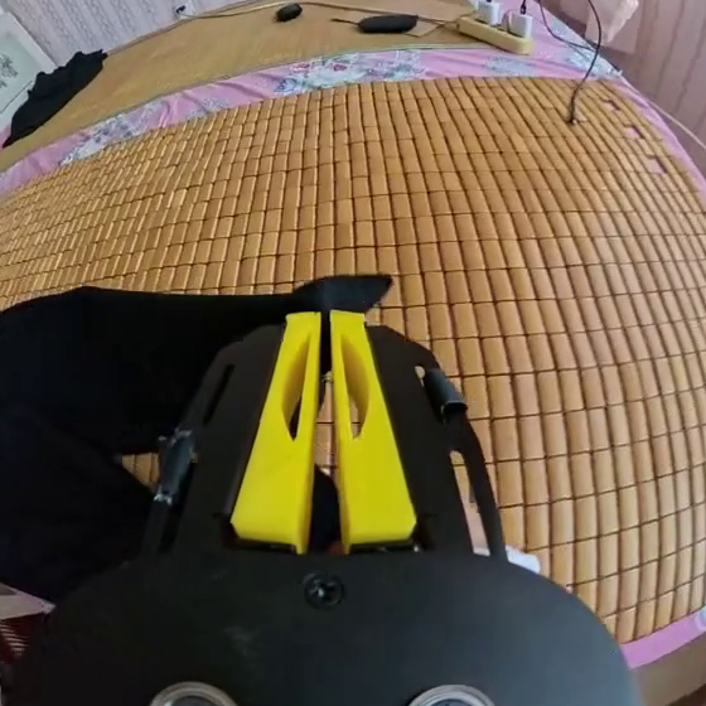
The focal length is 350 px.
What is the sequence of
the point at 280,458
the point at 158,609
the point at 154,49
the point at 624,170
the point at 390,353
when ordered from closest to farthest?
the point at 158,609
the point at 280,458
the point at 390,353
the point at 624,170
the point at 154,49

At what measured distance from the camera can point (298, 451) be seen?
0.073m

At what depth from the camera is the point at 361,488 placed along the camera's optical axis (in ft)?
0.223

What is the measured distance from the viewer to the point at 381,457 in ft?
0.242

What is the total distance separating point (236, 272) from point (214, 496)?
0.389m

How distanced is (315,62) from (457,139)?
42.7cm

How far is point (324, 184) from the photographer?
447 mm

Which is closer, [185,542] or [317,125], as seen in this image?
[185,542]

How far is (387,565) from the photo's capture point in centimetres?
5.2

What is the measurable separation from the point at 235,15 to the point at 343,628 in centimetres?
156.6

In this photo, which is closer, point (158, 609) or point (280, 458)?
point (158, 609)

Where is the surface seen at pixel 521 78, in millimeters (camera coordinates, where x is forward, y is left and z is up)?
(502, -333, 503)

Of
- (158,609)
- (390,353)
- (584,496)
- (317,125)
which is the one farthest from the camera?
(317,125)

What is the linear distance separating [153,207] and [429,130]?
0.461 m

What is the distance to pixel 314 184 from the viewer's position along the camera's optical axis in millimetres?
453

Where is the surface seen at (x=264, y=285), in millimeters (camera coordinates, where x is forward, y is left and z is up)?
(400, 104, 78)

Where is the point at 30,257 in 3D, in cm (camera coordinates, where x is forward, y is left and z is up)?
(51.0, 64.7, 17.4)

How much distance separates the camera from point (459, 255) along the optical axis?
37.8 centimetres

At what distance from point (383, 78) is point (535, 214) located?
16.45 inches

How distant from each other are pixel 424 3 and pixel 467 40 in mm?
319

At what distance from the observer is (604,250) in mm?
357

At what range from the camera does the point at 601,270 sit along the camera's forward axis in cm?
34.8

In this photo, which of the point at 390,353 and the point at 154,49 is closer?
the point at 390,353
